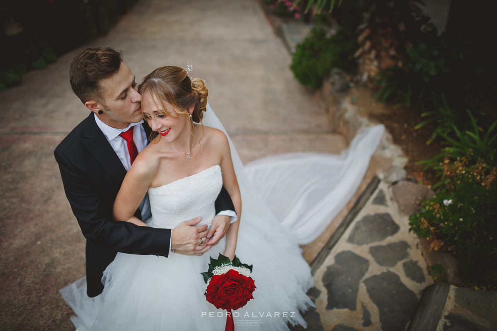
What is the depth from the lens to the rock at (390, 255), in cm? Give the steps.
Edge pixels: (370, 254), (410, 246)
Real size across the view ≈ 34.2 cm
Size in the image = sqrt((410 - 370)^2 + (254 - 246)^2) = 41 px
Focal length ≈ 300 px
Distance = focal length * real size / size in the image = 300 * 34.2 / 41 = 250.2 cm
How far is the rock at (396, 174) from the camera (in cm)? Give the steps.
Edge pixels: (385, 176), (406, 176)
Real size across the view ≈ 22.0 cm
Size in the image = 406 - 385 = 21 px
Distance = focal length * real size / size in the image = 300 * 22.0 / 21 = 314.3 cm
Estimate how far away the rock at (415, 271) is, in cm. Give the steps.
Edge pixels: (410, 259), (420, 283)
Real size across the view ≈ 20.7 cm
Size in the image = sqrt((420 - 410)^2 + (283 - 259)^2) = 26 px
Distance = focal length * real size / size in the image = 300 * 20.7 / 26 = 238.8 cm
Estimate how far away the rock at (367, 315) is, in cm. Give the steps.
Edge pixels: (362, 302), (363, 326)
Real size across the view ≈ 17.2 cm
Size in the image = sqrt((363 - 362)^2 + (326 - 302)^2) = 24 px
Distance = focal length * real size / size in the image = 300 * 17.2 / 24 = 215.0 cm
